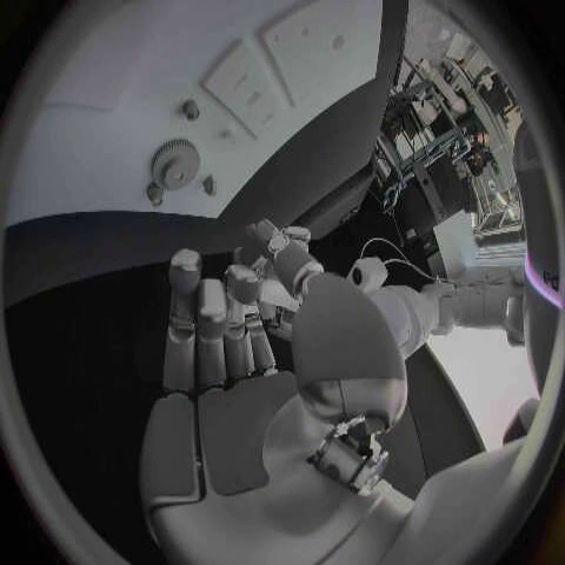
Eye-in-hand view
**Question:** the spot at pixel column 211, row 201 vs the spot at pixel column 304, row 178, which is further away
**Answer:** The spot at pixel column 304, row 178

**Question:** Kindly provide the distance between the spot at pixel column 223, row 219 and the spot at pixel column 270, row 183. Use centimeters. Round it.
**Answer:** Around 13 cm

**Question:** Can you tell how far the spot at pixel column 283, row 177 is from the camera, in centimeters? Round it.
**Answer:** Around 34 cm

